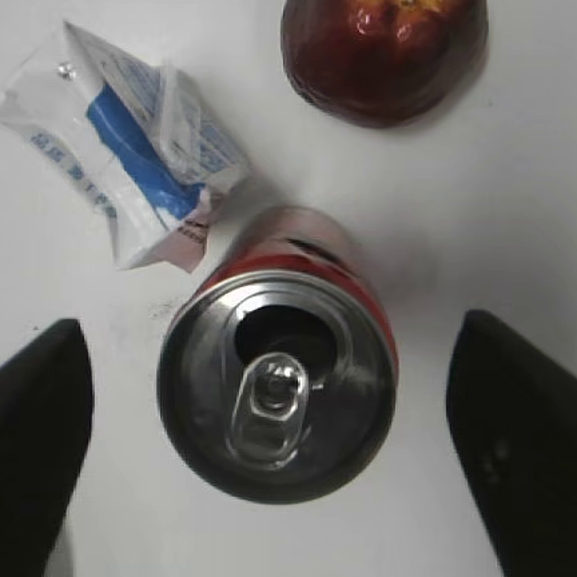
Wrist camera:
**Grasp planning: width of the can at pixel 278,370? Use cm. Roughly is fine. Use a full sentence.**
To fit around the can at pixel 278,370, the fingers should spread 5 cm.

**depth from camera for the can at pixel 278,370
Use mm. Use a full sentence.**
The can at pixel 278,370 has a depth from the camera of 146 mm.

